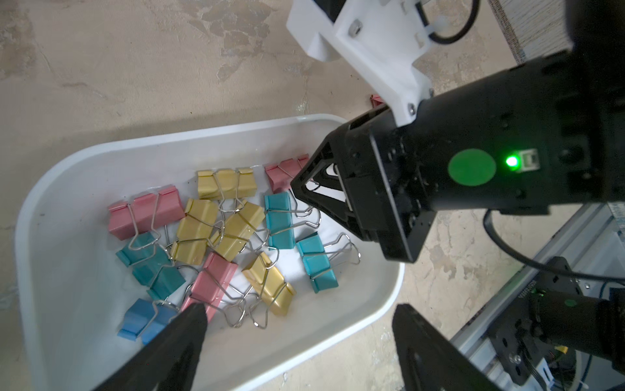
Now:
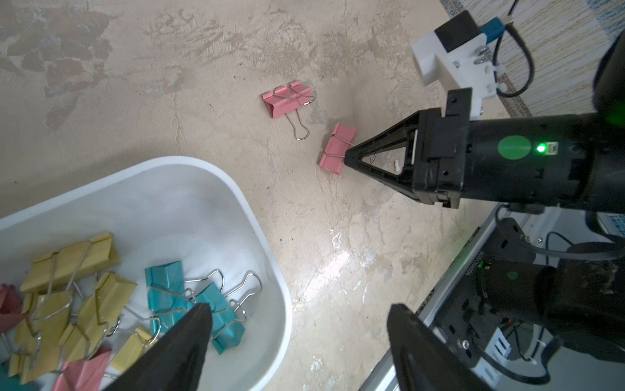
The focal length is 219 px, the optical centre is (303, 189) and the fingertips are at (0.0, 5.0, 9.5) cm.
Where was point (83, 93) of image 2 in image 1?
[245, 59]
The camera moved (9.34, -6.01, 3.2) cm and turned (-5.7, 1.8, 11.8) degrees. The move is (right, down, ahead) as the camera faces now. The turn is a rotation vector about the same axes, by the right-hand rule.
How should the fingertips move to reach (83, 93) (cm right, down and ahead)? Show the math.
Match in image 1: (245, 59)
Lens distortion: small
Corrected for the turn = (245, 59) rotated by (5.7, -1.8, -11.8) degrees = (204, 43)
Shift in x = 204 - 83 = 121 px
Pixels from centre = 204 - 303 = -99 px
Depth = (focal length × move right - pixels from centre × move ahead) / shift = (219 × 9.34 - (-99) × 3.2) / 121 = (2045.46 - (-316.8)) / 121 = 2362.26 / 121 = 19.5 cm
Right of the camera ≈ -19.7 cm
Down from the camera ≈ -8.1 cm
Offset = (right, down, depth) - fingertips = (-19.7, -8.1, 19.5) - (0.0, 5.0, 9.5) = (-19.7, -13.1, 10.0) cm
Would closing now pinch that exact spot? no
